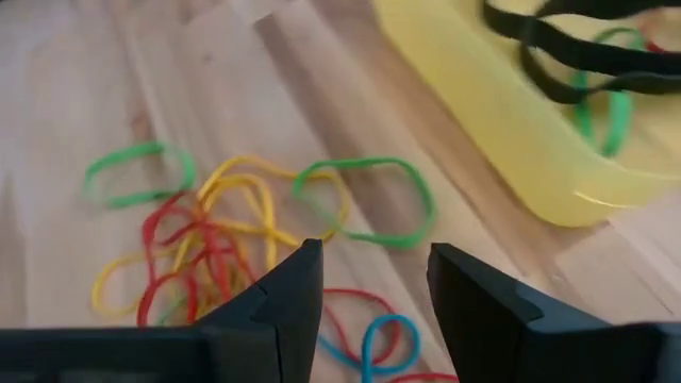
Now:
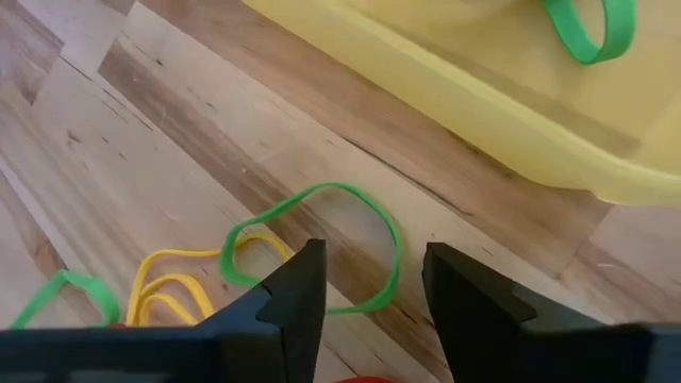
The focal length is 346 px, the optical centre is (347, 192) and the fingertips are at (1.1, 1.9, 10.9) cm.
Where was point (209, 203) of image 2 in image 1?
[300, 142]
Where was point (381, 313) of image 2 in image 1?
[397, 254]
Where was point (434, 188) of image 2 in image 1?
[466, 194]
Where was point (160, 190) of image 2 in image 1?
[264, 119]
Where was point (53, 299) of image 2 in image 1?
[133, 160]
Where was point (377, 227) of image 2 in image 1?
[417, 201]
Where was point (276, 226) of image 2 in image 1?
[345, 175]
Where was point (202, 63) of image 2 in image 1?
[334, 52]
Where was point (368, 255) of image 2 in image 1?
[403, 215]
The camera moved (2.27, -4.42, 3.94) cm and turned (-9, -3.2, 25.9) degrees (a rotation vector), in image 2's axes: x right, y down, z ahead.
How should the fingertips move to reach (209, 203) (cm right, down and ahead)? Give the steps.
In image 1: (300, 142)
Lens distortion: small
With the camera's turn undone = (300, 142) rotated by (9, 3.2, -25.9) degrees = (288, 110)
Parallax in y = 110 - 203 = -93 px
Pixels from centre = 110 - 192 = -82 px
Depth = (focal length * move down - pixels from centre * move ahead) / parallax = (346 * (-4.42) - (-82) * 3.94) / (-93) = (-1529.32 - (-323.08)) / (-93) = -1206.24 / (-93) = 13.0 cm
Right of the camera = (x - centre x) * depth / focal length = (209 - 347) * 13.0 / 346 = -5.2 cm
Down from the camera = (y - centre y) * depth / focal length = (203 - 192) * 13.0 / 346 = 0.4 cm
Offset = (right, down, depth) - fingertips = (-5.2, 0.4, 13.0) - (1.1, 1.9, 10.9) = (-6.3, -1.5, 2.1) cm
Between the fingers? no
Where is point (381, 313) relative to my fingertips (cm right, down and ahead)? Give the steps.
In image 1: (397, 254)
Lens distortion: small
With the camera's turn undone = (397, 254) rotated by (9, 3.2, -25.9) degrees = (426, 169)
Parallax in y = 169 - 313 = -144 px
Pixels from centre = 169 - 192 = -23 px
Depth = (focal length * move down - pixels from centre * move ahead) / parallax = (346 * (-4.42) - (-23) * 3.94) / (-144) = (-1529.32 - (-90.62)) / (-144) = -1438.7 / (-144) = 10.0 cm
Right of the camera = (x - centre x) * depth / focal length = (381 - 347) * 10.0 / 346 = 1.0 cm
Down from the camera = (y - centre y) * depth / focal length = (313 - 192) * 10.0 / 346 = 3.5 cm
Offset = (right, down, depth) - fingertips = (1.0, 3.5, 10.0) - (1.1, 1.9, 10.9) = (-0.1, 1.6, -0.9) cm
Between the fingers? maybe
